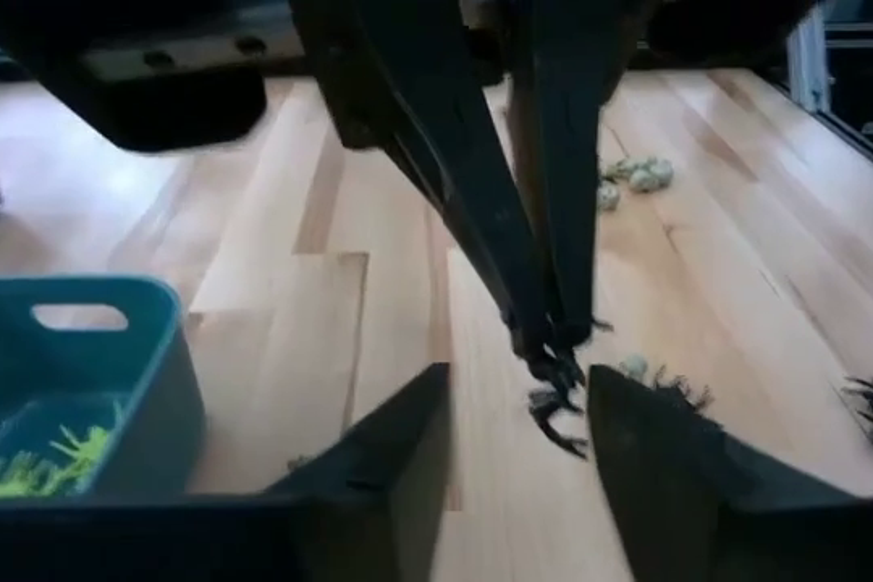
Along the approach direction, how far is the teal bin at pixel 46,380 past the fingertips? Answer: That'd be 9cm.
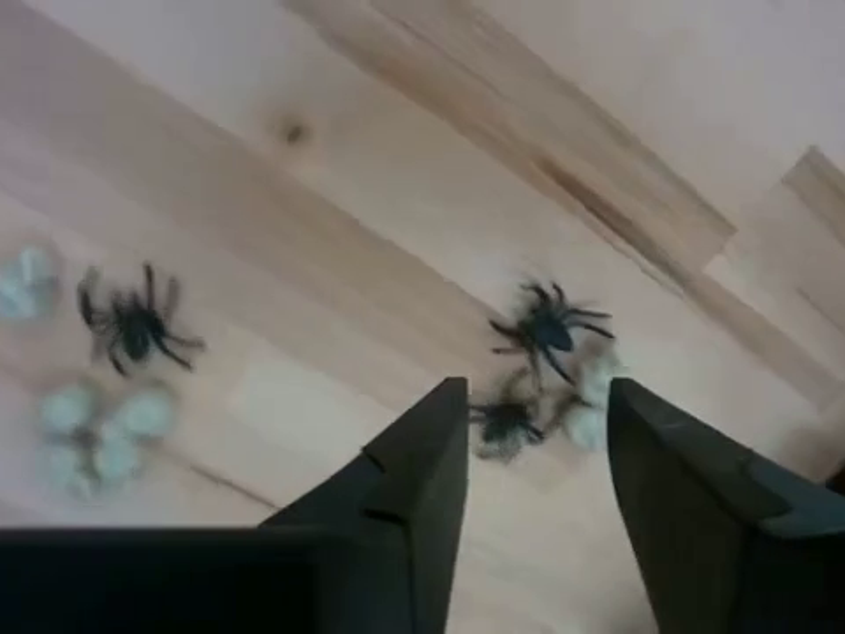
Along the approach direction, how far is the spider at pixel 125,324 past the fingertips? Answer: That'd be 4cm.
